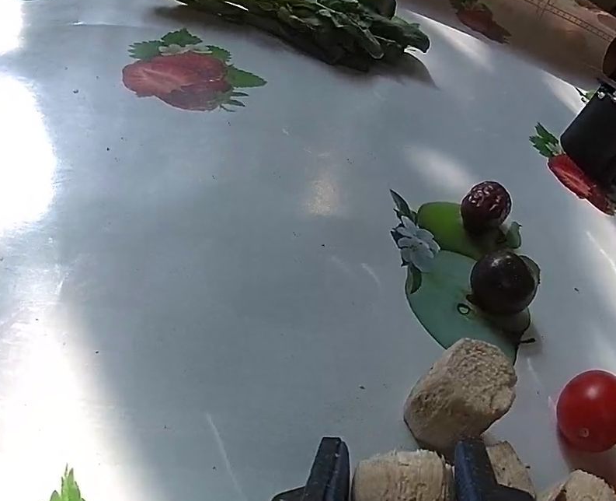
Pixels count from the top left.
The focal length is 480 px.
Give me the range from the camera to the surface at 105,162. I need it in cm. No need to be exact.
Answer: about 18cm
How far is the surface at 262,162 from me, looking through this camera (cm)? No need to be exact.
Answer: about 20cm
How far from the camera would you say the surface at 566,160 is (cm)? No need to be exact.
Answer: about 31cm
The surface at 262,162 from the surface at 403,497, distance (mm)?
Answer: about 145mm
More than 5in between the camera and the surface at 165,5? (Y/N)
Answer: Y
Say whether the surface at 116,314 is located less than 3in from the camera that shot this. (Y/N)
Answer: N
